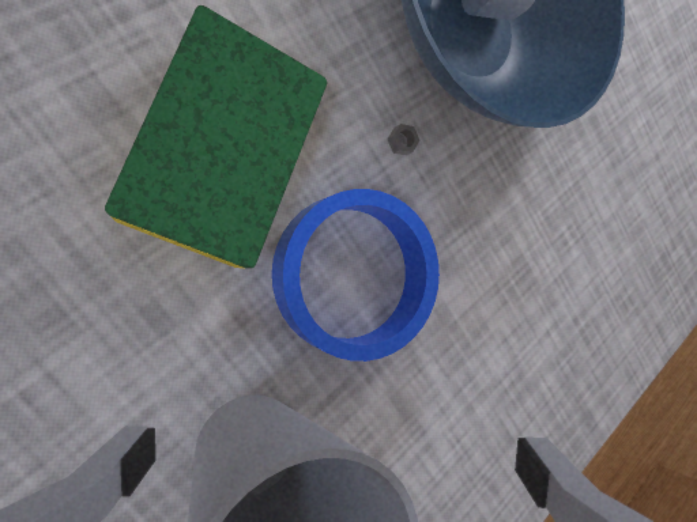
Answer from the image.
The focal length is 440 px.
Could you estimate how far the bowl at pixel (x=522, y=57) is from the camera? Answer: 0.308 m
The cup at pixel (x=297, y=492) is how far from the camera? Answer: 0.224 m
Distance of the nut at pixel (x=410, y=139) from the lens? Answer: 0.274 m
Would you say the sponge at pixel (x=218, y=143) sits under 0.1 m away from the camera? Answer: no
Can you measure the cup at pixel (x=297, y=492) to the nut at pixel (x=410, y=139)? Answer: 0.209 m
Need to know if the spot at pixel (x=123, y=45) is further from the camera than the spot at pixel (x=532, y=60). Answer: no
